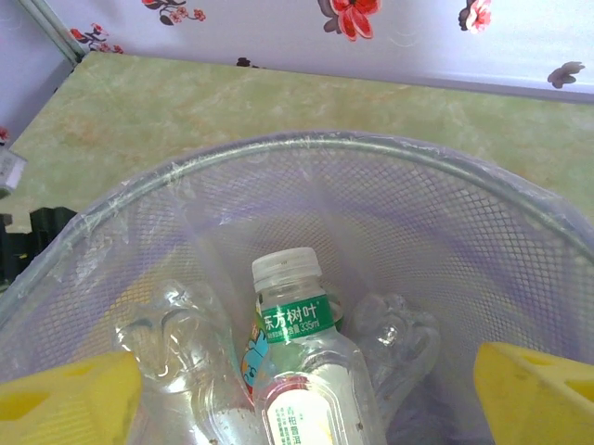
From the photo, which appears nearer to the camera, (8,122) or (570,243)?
(570,243)

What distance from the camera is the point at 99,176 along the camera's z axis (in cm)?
56.3

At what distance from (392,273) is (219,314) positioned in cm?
10.9

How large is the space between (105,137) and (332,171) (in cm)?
56.3

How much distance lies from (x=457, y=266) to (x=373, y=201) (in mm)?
55

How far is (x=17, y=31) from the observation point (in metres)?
0.67

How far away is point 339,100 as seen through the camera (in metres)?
0.55

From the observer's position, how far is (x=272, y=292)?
204 mm

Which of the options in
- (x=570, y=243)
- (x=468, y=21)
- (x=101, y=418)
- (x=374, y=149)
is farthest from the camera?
(x=468, y=21)

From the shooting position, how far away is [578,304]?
0.13 m

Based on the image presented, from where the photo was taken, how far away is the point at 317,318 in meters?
0.20

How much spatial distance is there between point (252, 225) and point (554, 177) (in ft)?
1.31

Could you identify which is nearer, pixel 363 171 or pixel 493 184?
pixel 493 184

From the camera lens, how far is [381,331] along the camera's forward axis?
0.24 metres

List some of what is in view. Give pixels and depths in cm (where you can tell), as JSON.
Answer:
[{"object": "mesh bin", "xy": [306, 139]}, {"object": "green-banded bottle", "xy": [297, 324], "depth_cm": 19.4}]

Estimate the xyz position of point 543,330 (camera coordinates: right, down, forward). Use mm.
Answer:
(104, 46, 153)

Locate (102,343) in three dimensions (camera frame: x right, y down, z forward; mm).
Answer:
(-105, 64, 190)

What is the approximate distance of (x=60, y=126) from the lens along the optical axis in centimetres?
63.7
